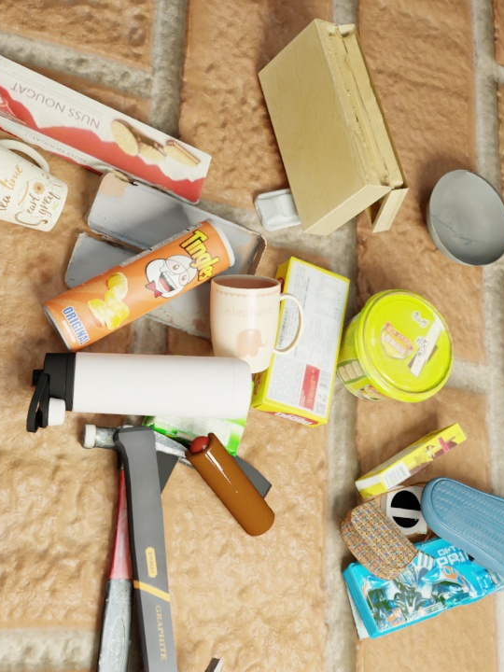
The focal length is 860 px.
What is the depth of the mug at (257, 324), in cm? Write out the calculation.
Opposite edges: (256, 276), (256, 373)
True size across the line of sight ≈ 11.4 cm
Size in the image = 373 − 276 = 97 px
Depth = focal length × true size / size in the image = 860 × 11.4 / 97 = 101.1 cm
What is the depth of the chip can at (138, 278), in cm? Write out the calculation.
Opposite edges: (56, 330), (226, 239)
True size across the line of sight ≈ 21.7 cm
Size in the image = √((226 − 56)² + (330 − 239)²) = 193 px
Depth = focal length × true size / size in the image = 860 × 21.7 / 193 = 96.7 cm
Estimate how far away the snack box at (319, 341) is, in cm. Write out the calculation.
Opposite edges: (318, 266), (288, 418)
True size across the line of sight ≈ 19.7 cm
Size in the image = √((318 − 288)² + (418 − 266)²) = 155 px
Depth = focal length × true size / size in the image = 860 × 19.7 / 155 = 109.3 cm
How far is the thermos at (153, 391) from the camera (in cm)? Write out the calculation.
Opposite edges: (34, 391), (252, 391)
True size across the line of sight ≈ 23.4 cm
Size in the image = 252 − 34 = 218 px
Depth = focal length × true size / size in the image = 860 × 23.4 / 218 = 92.3 cm
